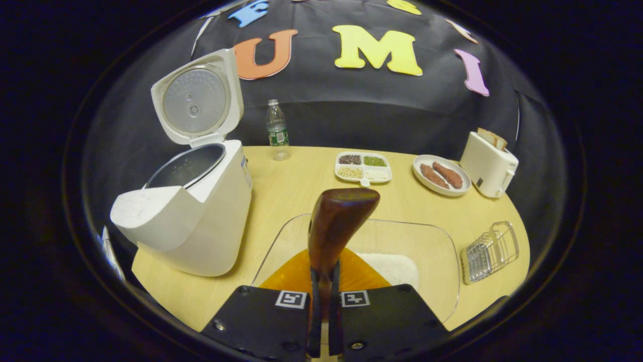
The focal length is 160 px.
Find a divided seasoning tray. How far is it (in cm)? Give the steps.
Pixel: (362, 167)
Opposite edges: (334, 168), (391, 170)
Apparent size = √((391 − 334)² + (170 − 168)²) = 57 px
Real size ≈ 16.4 cm
Distance from the camera = focal length × real size / apparent size = 160 × 16.4 / 57 = 46.0 cm
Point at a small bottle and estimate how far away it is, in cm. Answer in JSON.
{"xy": [275, 119], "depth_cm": 44.1}
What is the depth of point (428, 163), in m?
0.46
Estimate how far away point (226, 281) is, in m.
0.19
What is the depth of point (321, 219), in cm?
7.8
